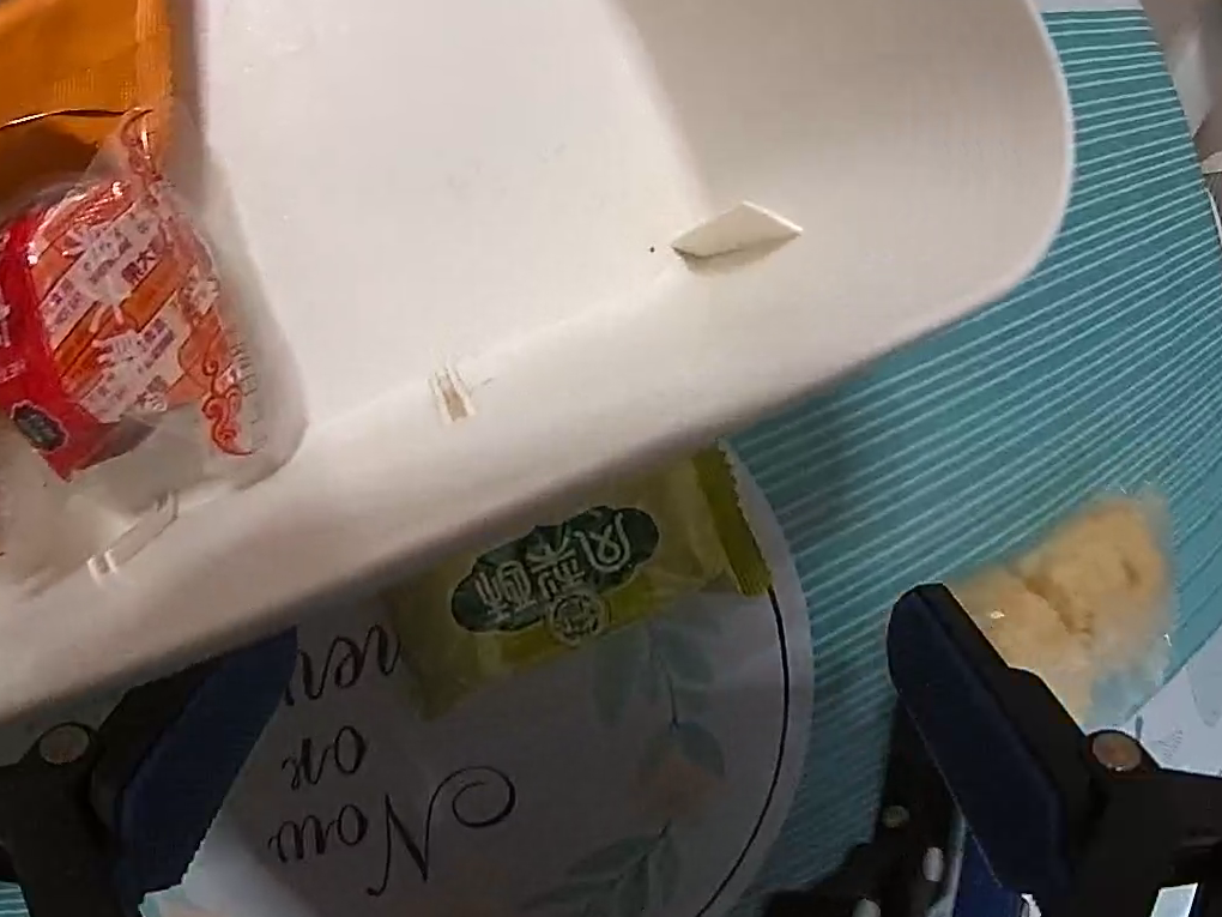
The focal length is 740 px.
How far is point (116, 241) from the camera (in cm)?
9.6
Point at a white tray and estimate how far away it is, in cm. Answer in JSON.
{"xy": [465, 133], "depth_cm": 13.3}
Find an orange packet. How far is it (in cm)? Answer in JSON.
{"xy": [65, 56], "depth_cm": 10.1}
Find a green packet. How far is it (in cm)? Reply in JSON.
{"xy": [491, 614], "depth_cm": 12.3}
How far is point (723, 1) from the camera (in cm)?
10.6
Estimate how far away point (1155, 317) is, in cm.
17.7
